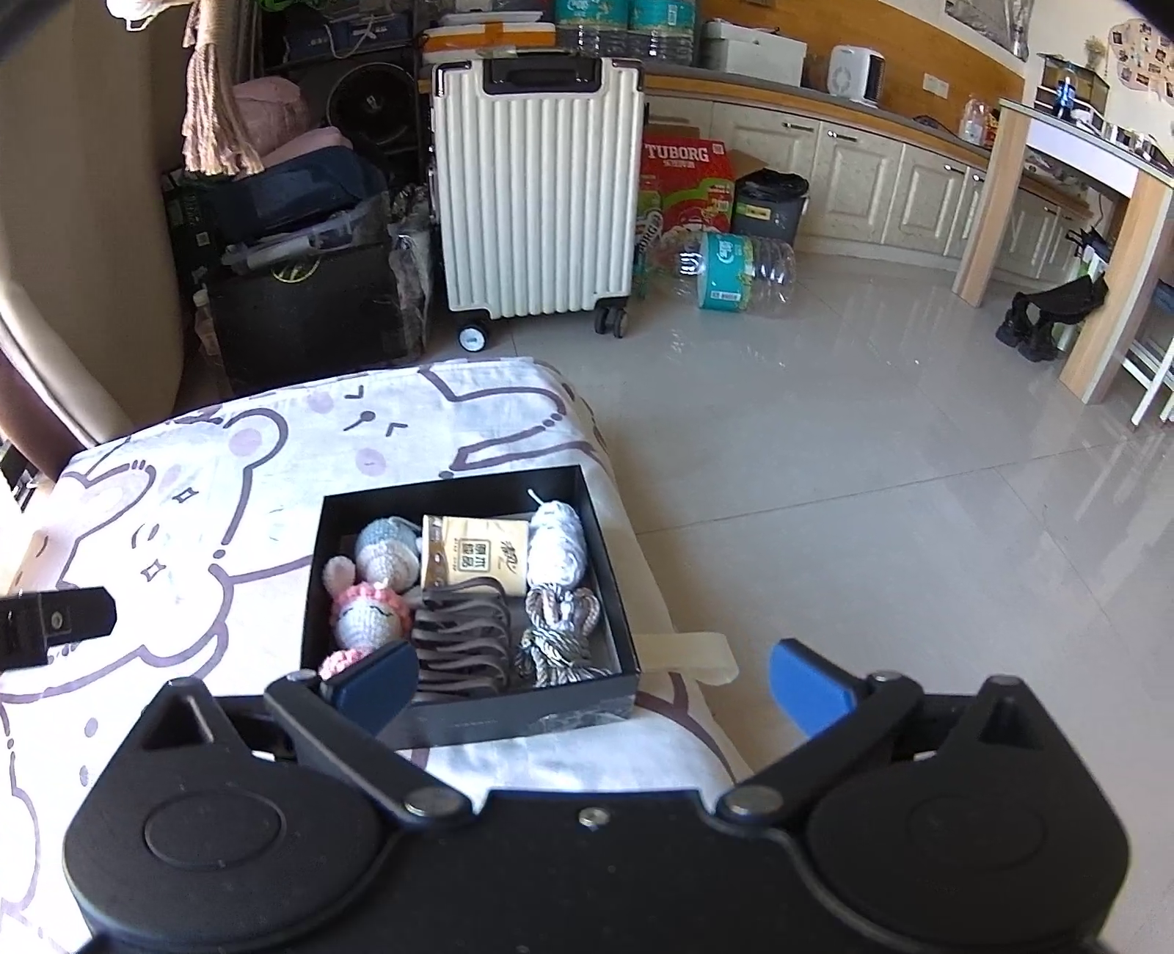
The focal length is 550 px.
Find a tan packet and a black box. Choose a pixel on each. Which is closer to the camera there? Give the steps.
Tan packet: at (462, 548), depth ≈ 37.2 cm
Black box: at (601, 700), depth ≈ 30.8 cm
Depths: 30.8 < 37.2
Closer to the camera: black box
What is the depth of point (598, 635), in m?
0.356
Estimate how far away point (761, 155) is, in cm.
124.6
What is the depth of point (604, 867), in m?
0.047
